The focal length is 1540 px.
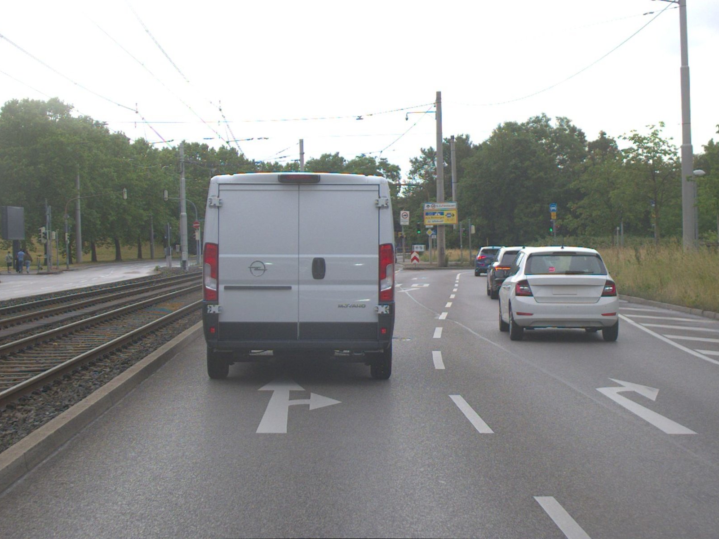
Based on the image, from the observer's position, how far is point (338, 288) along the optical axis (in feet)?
50.7

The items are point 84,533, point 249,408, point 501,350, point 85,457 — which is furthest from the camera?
point 501,350

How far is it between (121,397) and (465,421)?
3207 mm

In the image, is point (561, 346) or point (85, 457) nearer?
point (85, 457)

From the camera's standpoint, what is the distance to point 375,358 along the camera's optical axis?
15556 mm

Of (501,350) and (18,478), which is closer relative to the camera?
(18,478)

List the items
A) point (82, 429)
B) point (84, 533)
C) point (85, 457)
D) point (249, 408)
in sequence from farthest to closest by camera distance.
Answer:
point (249, 408) → point (82, 429) → point (85, 457) → point (84, 533)

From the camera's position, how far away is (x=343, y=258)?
15418mm

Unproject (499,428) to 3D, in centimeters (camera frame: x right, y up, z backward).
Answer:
(115, -129, -1267)

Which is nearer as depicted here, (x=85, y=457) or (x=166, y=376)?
(x=85, y=457)

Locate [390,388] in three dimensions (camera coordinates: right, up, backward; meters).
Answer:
(0.32, -1.21, -15.76)

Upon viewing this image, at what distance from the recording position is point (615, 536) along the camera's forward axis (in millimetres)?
8029

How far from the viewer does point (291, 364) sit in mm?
16186

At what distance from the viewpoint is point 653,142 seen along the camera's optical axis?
66.2 meters

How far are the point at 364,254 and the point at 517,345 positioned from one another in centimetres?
790

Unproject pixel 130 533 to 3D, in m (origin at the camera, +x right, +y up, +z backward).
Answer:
(-1.18, -1.36, -7.94)

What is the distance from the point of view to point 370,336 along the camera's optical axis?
15414 millimetres

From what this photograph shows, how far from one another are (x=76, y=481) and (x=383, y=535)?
2.39 metres

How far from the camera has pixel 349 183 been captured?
15454 millimetres

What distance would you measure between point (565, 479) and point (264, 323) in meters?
6.02

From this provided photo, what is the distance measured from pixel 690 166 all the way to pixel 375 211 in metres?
53.1

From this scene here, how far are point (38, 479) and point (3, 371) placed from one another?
9546 millimetres

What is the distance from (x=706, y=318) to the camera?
100 ft
